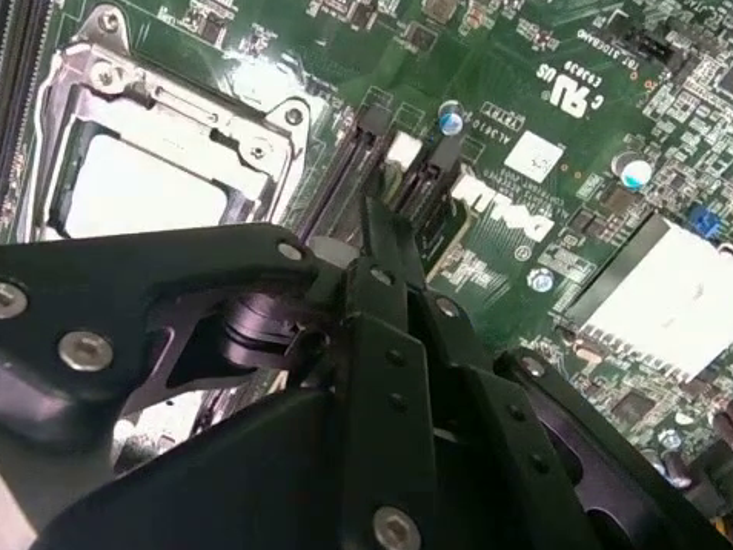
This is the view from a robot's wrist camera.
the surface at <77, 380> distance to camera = 67 millimeters
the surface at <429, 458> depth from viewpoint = 79 millimeters
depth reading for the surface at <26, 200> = 188 millimeters
